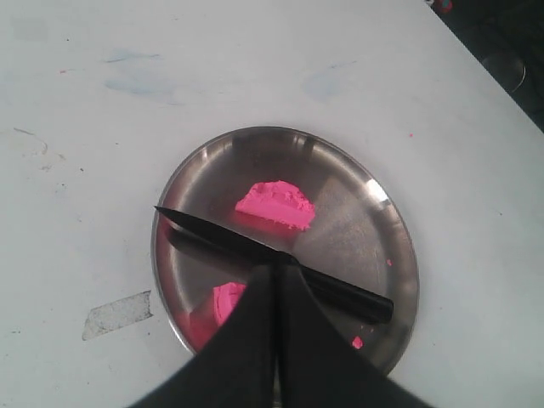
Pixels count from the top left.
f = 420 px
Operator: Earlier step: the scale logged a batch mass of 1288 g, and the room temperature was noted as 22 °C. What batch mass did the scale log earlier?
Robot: The scale logged a batch mass of 1288 g.
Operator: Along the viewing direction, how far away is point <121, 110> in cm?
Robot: 41.6
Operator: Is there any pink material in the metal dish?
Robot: Yes, there is.
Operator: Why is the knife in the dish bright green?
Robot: The knife isn't green; it is black.
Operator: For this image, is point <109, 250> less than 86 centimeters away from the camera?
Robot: yes
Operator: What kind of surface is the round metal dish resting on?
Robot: A scuffed white tabletop
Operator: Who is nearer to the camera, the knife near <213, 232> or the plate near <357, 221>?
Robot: knife
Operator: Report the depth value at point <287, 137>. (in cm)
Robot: 44.5
